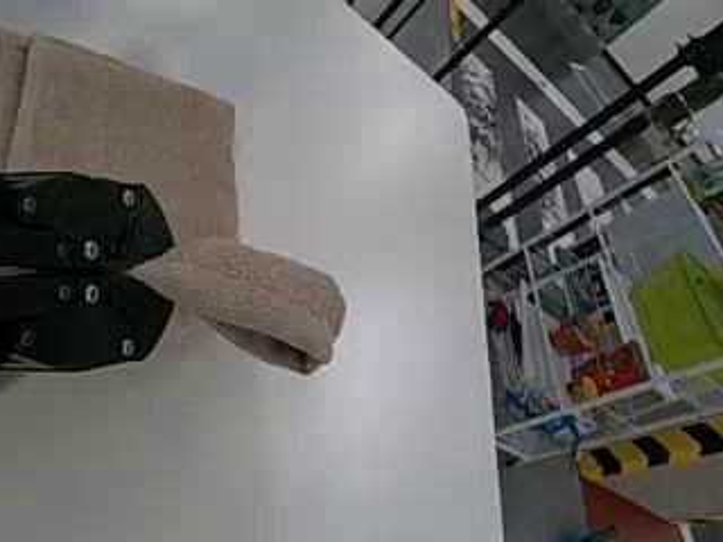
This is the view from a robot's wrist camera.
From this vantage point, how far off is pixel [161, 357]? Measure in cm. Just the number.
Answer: 31.5
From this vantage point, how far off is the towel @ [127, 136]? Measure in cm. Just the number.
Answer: 36.0
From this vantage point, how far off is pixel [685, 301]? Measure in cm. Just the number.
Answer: 140.7
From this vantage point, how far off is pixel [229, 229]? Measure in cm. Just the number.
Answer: 39.1
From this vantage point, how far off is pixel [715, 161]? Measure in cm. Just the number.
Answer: 156.7
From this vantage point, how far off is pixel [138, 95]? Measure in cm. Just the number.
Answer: 37.7
